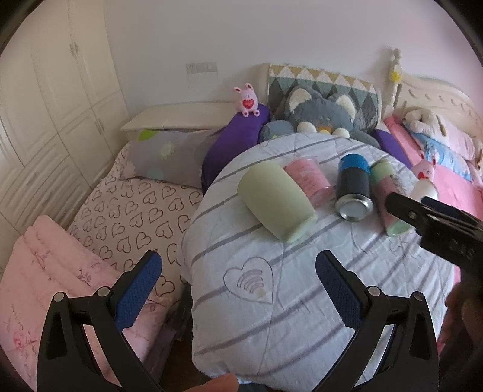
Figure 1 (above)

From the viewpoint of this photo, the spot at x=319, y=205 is 294 millimeters away.
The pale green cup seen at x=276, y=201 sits 229 millimeters from the camera.
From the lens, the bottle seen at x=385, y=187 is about 248 millimeters away.
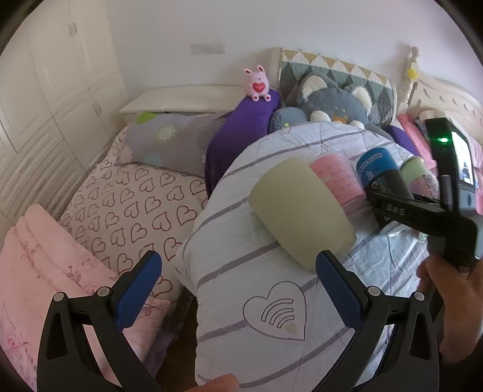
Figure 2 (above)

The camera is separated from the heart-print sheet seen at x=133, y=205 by 780 millimeters.
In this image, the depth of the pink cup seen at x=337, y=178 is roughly 200 millimeters.
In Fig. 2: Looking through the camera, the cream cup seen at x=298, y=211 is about 164 millimeters away.
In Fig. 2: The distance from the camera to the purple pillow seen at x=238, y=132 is 583 millimeters.
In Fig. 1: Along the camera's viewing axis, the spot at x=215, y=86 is 1185 millimeters out.
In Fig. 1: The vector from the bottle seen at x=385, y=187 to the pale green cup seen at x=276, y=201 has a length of 211 millimeters.
